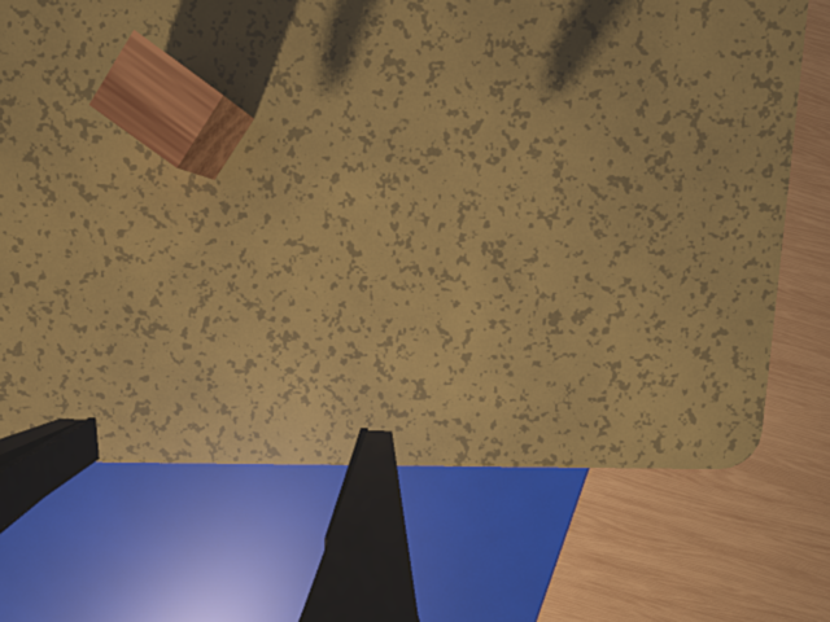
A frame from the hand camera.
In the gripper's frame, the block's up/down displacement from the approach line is 88 millimetres up.
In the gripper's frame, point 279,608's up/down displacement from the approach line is 105 millimetres down.
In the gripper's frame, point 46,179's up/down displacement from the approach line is 70 millimetres up.
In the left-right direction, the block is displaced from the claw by 30 millimetres to the left.
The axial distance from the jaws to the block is 44 millimetres.
